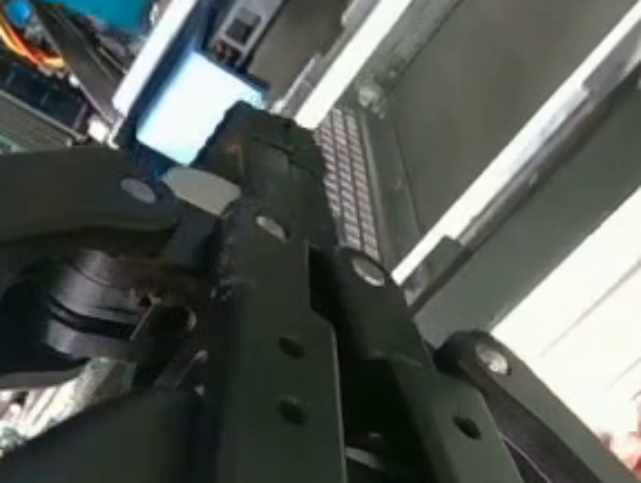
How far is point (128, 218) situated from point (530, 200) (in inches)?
4.67

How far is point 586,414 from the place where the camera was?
18.91 inches

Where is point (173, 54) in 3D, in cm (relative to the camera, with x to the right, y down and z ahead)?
(-3.5, -4.4, 20.6)

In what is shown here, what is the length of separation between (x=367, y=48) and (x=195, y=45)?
39 mm

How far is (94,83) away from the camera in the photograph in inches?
10.87

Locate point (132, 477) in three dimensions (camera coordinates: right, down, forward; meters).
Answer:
(-0.016, 0.020, 0.075)

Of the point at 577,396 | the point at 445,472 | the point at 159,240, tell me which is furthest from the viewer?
the point at 577,396

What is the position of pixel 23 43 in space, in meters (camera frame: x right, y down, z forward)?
(-0.104, -0.069, 0.299)

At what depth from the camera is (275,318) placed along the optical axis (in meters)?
0.10

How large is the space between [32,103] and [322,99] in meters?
0.17

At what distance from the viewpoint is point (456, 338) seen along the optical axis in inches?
4.90

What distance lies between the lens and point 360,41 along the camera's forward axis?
200 millimetres

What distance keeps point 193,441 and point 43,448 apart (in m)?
0.01

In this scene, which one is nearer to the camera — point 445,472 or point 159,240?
point 445,472

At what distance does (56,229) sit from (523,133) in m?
0.13

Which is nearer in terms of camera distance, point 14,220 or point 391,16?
point 14,220

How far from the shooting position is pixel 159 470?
3.04 inches

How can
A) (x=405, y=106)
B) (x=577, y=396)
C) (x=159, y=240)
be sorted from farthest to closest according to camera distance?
(x=577, y=396), (x=405, y=106), (x=159, y=240)

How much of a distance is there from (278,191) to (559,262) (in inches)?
3.84

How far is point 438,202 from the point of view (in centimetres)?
27.4

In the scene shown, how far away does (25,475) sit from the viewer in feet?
0.23

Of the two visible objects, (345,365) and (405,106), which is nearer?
(345,365)

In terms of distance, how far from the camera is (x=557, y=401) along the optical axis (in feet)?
0.39
